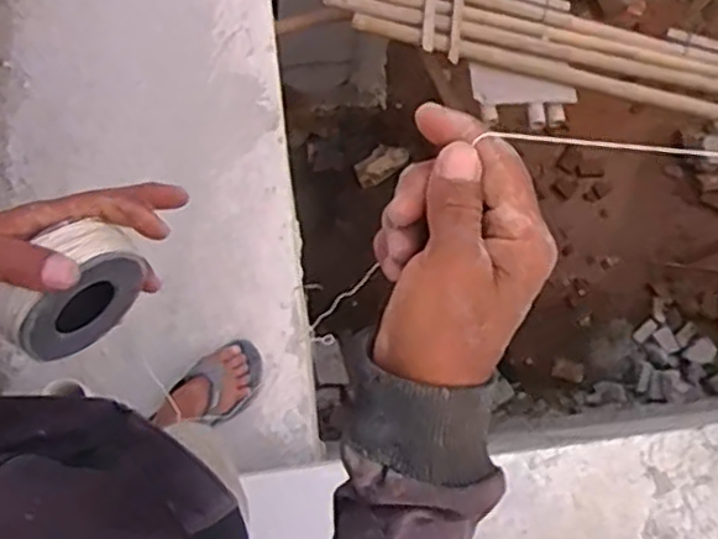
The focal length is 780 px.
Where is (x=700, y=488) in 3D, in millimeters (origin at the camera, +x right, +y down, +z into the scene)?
(598, 385, 1411)

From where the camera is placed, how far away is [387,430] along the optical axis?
0.343 meters

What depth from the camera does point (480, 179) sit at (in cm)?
34.8

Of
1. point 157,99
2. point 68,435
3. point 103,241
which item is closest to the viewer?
point 103,241

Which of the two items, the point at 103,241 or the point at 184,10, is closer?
the point at 103,241

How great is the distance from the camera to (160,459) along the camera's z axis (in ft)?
1.935

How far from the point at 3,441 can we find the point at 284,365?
867mm

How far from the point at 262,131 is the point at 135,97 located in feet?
0.852

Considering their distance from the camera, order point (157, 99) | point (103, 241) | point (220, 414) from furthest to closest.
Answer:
point (157, 99), point (220, 414), point (103, 241)

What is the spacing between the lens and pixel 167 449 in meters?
0.603

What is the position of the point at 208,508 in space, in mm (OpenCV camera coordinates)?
(-112, 178, 580)

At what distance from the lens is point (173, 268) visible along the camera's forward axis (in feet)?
4.735

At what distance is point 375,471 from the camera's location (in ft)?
1.125

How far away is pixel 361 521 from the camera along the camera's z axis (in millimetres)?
359

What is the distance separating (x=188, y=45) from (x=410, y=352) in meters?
1.350

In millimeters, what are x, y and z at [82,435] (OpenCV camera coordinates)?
(-210, 126, 585)

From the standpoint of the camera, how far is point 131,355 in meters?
1.402

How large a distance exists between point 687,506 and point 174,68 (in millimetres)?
1244

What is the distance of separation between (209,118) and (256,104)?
0.095m

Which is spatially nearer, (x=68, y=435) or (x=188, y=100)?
(x=68, y=435)

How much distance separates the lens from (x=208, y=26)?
1.551 m

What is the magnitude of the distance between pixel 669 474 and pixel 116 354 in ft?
3.306
